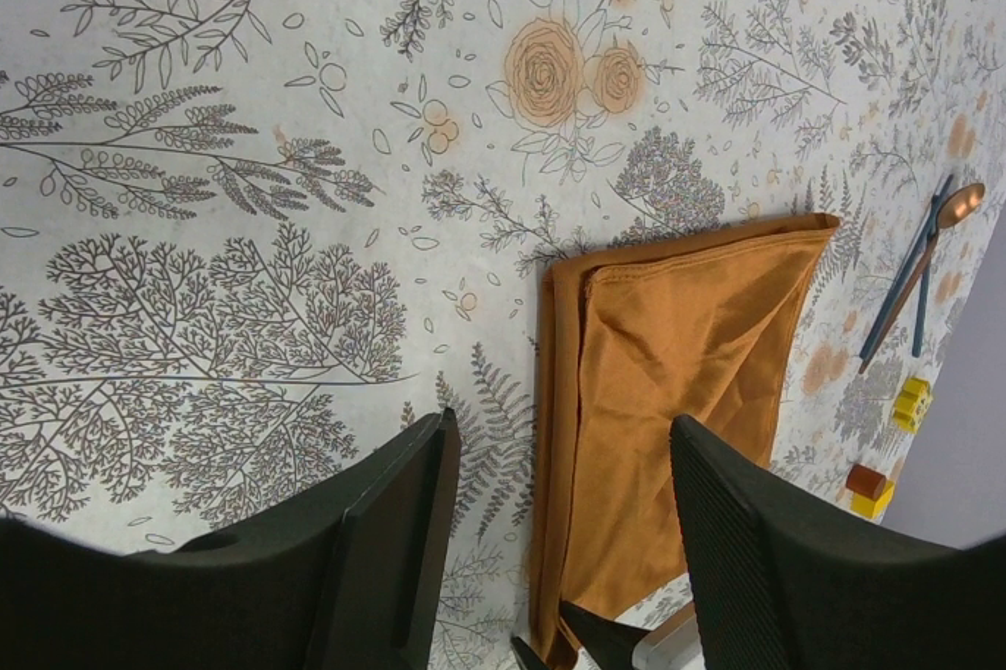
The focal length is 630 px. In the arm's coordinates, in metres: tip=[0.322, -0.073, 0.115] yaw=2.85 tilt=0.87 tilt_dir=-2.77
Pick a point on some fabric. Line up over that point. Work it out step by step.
Fabric: pixel (672, 313)
Where the gripper would land: (356, 312)
Gap right in the image ≈ 0.166 m
Gap up in the image ≈ -0.037 m
Image right, in the arm's axes = (cos(yaw), sin(yaw)) = (cos(2.85), sin(2.85)) = (-0.958, 0.287)
Image up, in the arm's axes = (-sin(yaw), cos(yaw)) = (-0.287, -0.958)
Move = gap right × image right + gap up × image up = 0.166 × (-0.958, 0.287) + (-0.037) × (-0.287, -0.958) = (-0.148, 0.083) m
Goal = tip + move = (0.322, -0.073) + (-0.148, 0.083) = (0.174, 0.010) m
Distance to move = √((-0.148)² + 0.083²) = 0.170 m
Lined up to begin with (within 0.02 m)? 0.170 ≥ 0.02, so no
